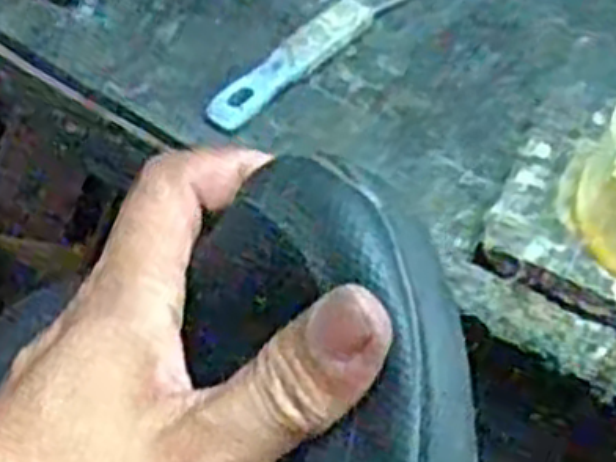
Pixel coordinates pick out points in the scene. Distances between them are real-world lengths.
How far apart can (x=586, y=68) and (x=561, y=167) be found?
0.228ft

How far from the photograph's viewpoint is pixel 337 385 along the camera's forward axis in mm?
247

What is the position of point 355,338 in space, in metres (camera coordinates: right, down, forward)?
(0.010, 0.023, 0.240)

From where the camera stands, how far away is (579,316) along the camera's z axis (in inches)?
17.15

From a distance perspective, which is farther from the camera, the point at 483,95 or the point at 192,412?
the point at 483,95

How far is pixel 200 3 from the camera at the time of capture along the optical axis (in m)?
0.511

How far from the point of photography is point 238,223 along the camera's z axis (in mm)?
279

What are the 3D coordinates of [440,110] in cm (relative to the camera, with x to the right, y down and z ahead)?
(5.7, -5.2, 49.1)

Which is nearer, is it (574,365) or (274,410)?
(274,410)

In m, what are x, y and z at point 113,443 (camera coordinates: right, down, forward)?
(-0.043, 0.047, 0.248)

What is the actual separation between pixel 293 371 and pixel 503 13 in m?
0.317

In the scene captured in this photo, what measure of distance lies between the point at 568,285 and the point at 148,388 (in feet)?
0.728

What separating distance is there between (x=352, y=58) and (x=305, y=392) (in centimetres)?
27.5

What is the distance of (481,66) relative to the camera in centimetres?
50.7

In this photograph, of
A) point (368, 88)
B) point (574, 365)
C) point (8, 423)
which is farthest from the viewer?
point (368, 88)

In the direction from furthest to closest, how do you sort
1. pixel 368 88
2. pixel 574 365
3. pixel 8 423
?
pixel 368 88 → pixel 574 365 → pixel 8 423

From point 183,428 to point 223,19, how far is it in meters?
0.289

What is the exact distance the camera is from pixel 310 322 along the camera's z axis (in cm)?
25.0

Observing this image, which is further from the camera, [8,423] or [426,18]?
[426,18]

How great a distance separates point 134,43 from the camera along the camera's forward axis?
1.620 ft

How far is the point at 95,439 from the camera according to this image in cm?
24.7

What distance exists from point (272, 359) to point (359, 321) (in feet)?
0.083

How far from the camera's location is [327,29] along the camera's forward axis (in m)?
0.495
